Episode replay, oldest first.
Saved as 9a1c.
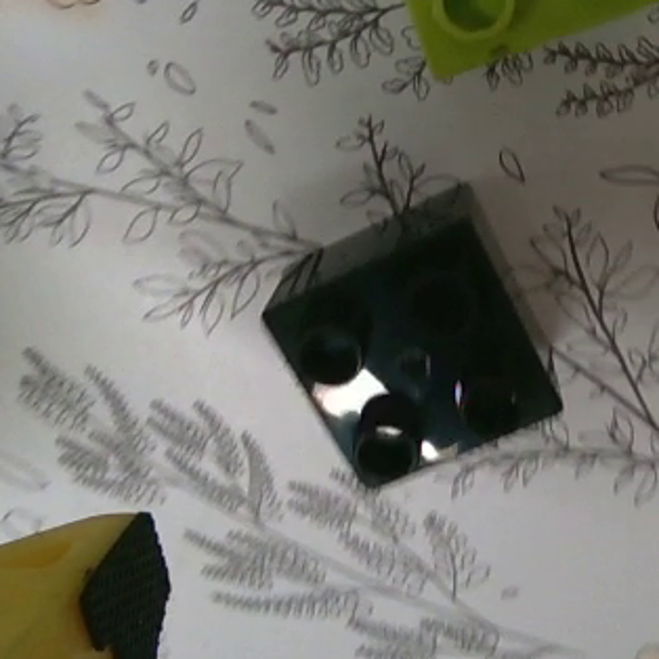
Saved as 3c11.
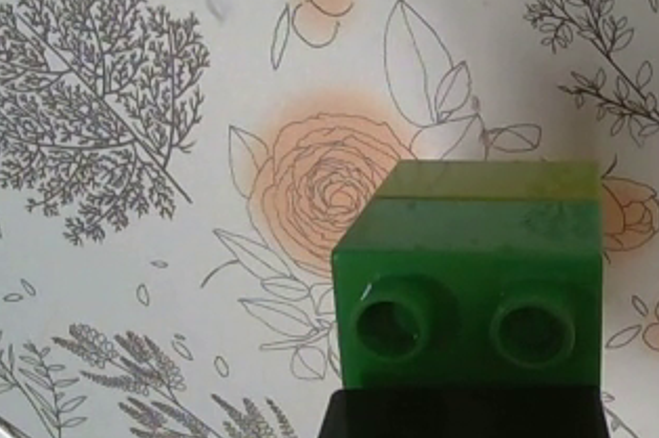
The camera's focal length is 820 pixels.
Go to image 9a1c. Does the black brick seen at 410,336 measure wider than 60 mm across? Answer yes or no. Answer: No
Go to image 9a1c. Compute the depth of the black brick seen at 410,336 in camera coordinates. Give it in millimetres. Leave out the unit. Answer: 109
